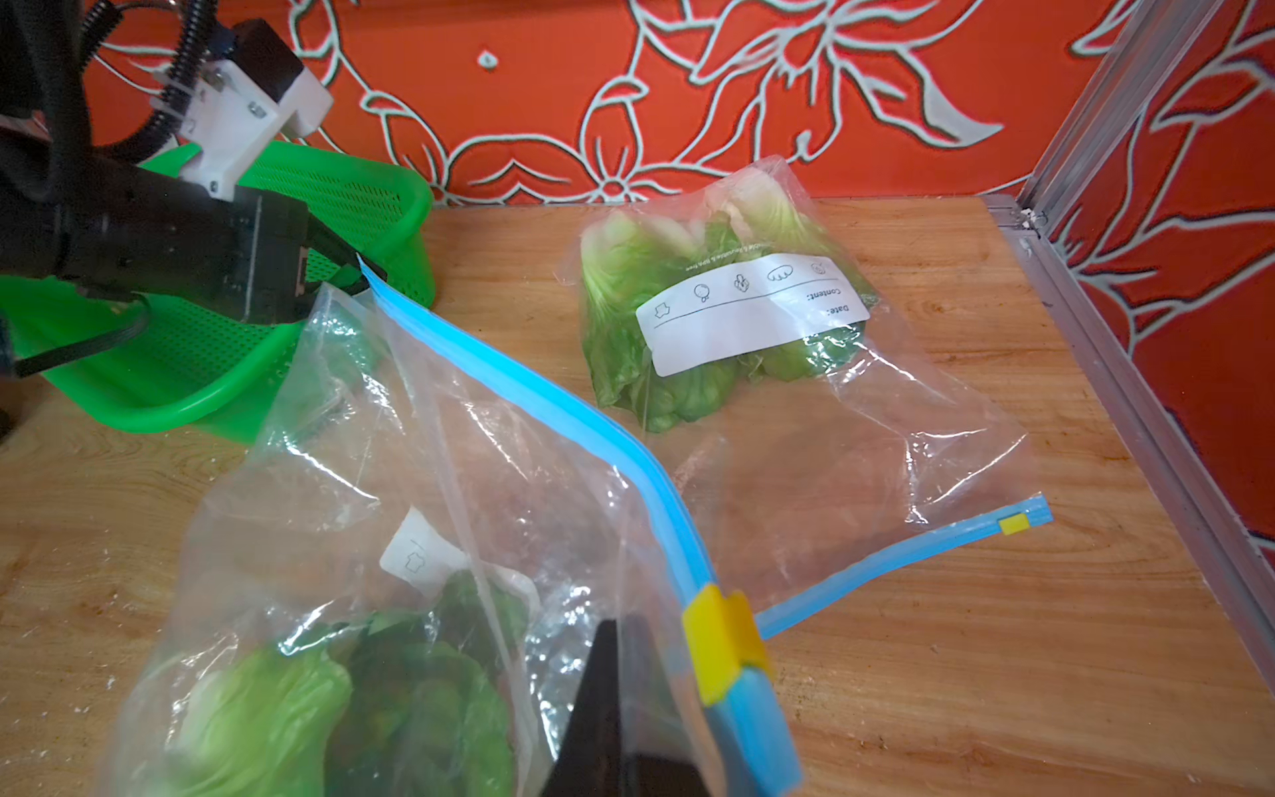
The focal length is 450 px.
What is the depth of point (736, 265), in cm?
29.8
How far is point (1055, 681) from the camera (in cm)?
23.3
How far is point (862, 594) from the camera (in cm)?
26.4
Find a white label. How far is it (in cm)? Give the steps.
Location: (748, 310)
Endpoints: (643, 335), (848, 279)
Size in pixels = sqrt((848 - 643)**2 + (335 - 279)**2) = 213 px
Physical size ~ 14.6 cm
Distance from the camera = focal length * physical size / size in pixels = 450 * 14.6 / 213 = 30.8 cm
